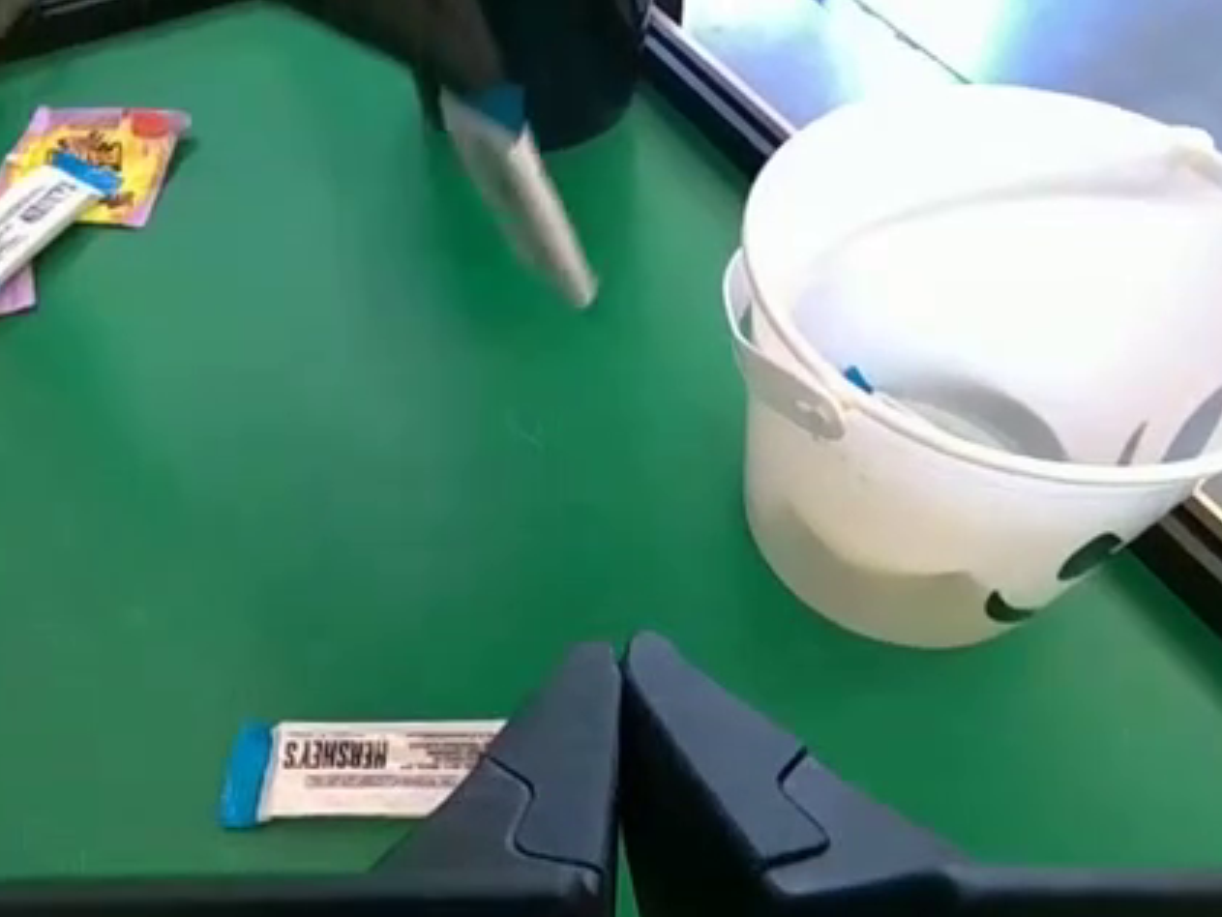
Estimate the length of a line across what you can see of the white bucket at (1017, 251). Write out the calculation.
True size ~ 14.1 cm
Edge pixels: (847, 107), (1133, 534)
Size in pixels = sqrt((1133 - 847)**2 + (534 - 107)**2) = 514 px
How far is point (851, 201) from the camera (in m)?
0.29
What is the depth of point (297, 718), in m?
0.29
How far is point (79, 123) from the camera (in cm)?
46.3
